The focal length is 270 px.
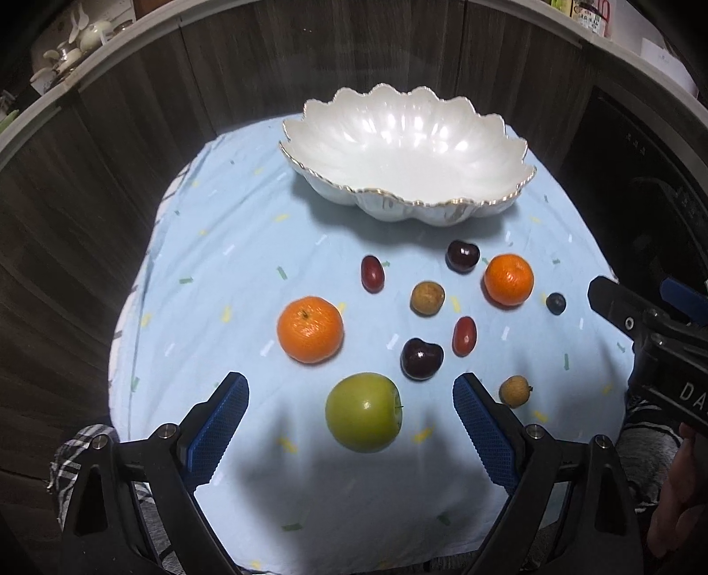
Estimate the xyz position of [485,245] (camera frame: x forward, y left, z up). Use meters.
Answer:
(0.246, -0.134, 0.056)

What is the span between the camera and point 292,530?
5.31 inches

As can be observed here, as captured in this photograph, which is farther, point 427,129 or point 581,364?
point 427,129

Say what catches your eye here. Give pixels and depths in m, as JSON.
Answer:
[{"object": "green apple", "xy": [363, 411], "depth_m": 0.141}, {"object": "empty white scalloped bowl", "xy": [309, 176], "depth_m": 0.209}, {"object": "brown longan", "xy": [427, 298], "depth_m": 0.198}, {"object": "blue cloth", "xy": [248, 247], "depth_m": 0.253}]

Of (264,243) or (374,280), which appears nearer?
(374,280)

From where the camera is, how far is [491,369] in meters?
0.187

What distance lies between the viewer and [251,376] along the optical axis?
7.58 inches

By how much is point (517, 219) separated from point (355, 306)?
215mm

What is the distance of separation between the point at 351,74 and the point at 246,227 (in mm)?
460

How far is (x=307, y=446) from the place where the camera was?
167 mm

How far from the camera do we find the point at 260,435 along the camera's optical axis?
0.171 metres

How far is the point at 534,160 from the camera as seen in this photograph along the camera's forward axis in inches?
12.27

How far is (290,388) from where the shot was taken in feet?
0.618

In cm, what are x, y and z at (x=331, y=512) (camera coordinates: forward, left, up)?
(14.2, 1.3, -14.2)

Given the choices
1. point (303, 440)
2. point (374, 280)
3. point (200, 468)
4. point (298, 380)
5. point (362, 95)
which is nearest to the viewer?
point (200, 468)

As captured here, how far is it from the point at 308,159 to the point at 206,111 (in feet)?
1.491

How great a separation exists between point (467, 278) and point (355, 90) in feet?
1.715

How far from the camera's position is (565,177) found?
22.79 inches
